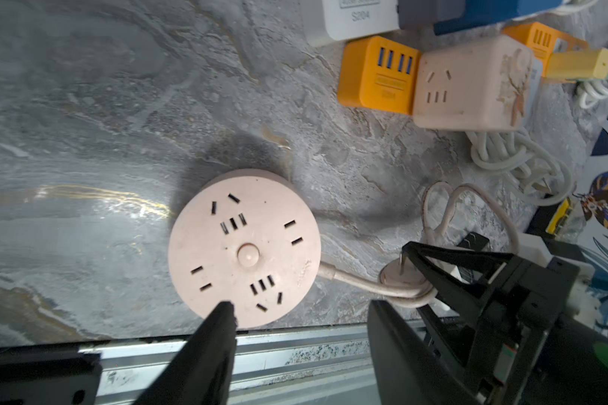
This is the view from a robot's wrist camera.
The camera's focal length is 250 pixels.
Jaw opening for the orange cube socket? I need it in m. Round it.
0.06 m.

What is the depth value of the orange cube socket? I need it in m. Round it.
0.19 m.

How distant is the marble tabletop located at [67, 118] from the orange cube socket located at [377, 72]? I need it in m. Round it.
0.20 m.

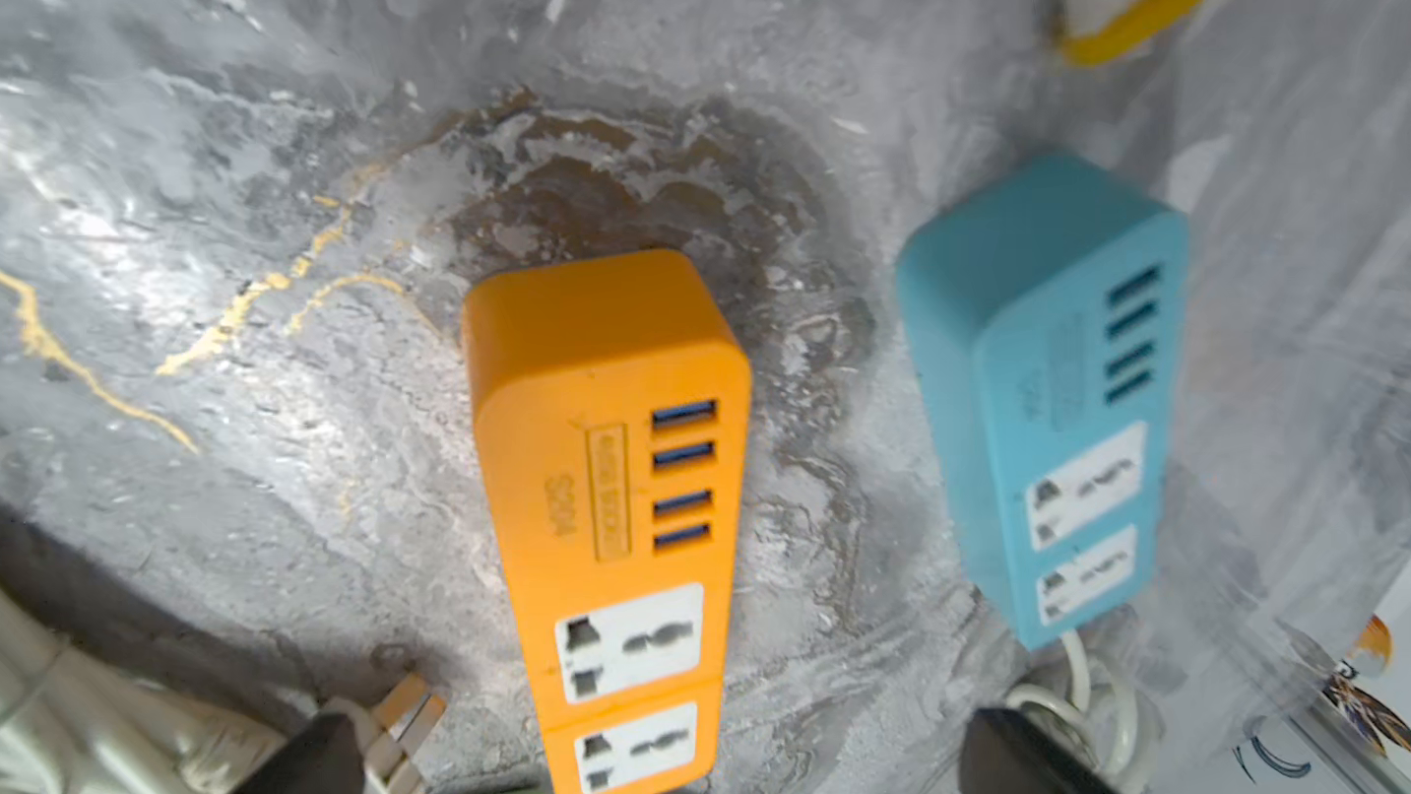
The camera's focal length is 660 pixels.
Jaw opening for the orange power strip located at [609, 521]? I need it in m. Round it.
0.05 m.

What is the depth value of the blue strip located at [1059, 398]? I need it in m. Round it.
0.15 m.

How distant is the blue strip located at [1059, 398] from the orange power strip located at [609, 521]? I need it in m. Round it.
0.10 m.

